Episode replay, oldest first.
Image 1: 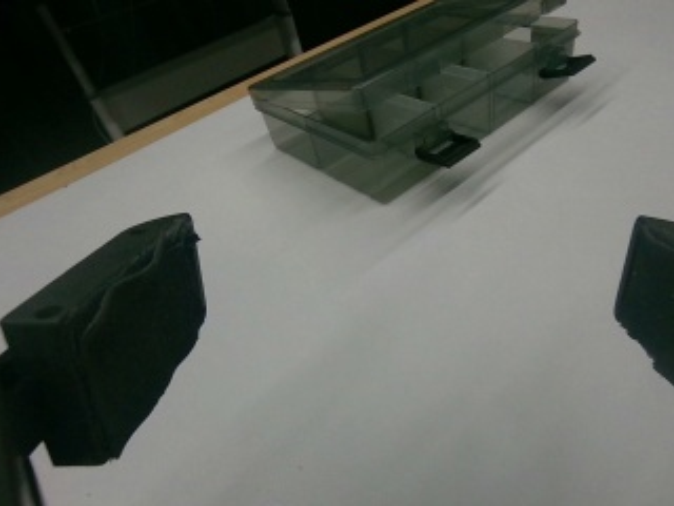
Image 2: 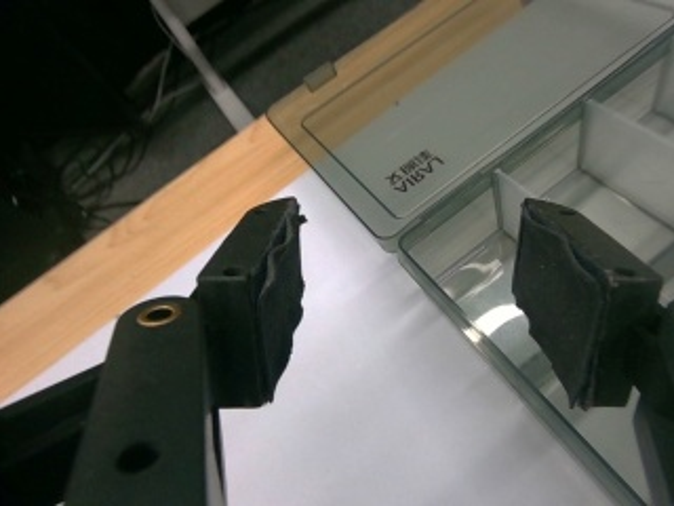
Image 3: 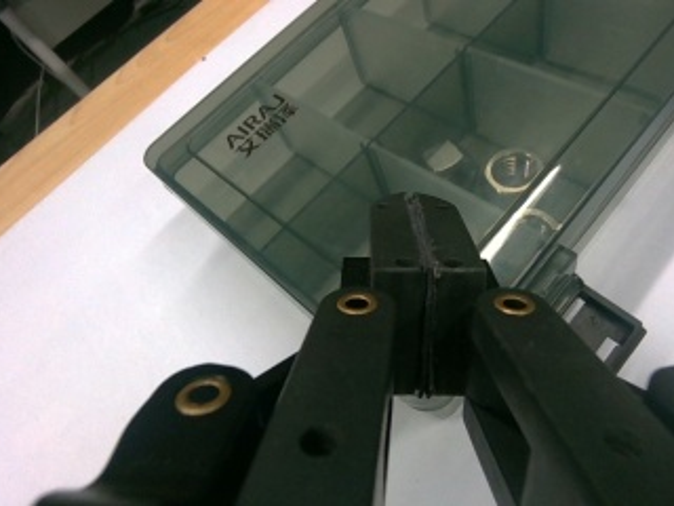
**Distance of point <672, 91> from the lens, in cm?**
11.6 centimeters

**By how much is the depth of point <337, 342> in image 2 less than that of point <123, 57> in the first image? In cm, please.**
142.5 centimeters

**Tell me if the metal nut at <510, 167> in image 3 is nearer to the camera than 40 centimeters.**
yes

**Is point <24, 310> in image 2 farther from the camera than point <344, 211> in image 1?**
yes

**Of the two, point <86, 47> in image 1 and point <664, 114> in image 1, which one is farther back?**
point <86, 47> in image 1

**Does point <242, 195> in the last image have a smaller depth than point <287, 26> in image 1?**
yes

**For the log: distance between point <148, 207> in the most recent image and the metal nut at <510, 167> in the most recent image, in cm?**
16.7 centimeters

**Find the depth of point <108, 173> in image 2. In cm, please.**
159.4 centimeters

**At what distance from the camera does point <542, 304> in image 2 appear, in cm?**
9.5 centimeters

